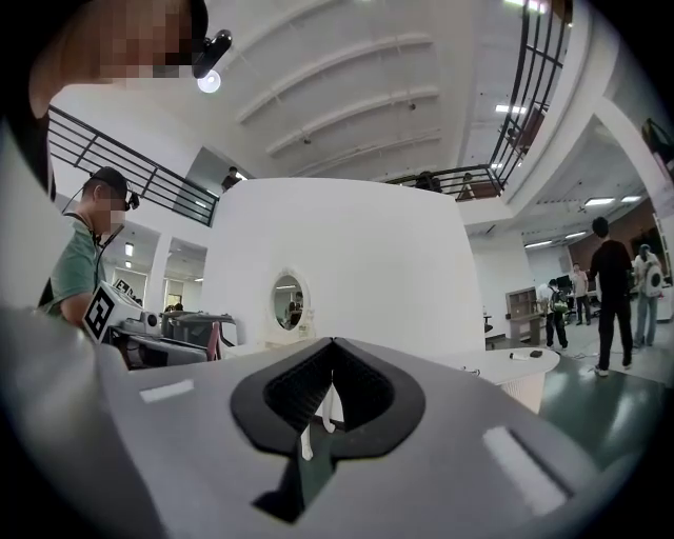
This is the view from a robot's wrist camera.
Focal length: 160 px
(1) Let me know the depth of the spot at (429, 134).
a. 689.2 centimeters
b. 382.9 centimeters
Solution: b
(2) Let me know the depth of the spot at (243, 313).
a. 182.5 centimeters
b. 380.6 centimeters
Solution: a
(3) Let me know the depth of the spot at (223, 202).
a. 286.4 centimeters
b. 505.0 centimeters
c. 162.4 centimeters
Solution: a
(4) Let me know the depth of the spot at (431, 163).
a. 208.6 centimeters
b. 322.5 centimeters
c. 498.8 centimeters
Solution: c
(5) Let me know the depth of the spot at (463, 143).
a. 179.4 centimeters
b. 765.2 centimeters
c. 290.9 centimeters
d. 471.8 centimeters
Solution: c
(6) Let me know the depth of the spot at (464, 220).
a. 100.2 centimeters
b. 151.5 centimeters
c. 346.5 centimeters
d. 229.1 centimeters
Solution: d
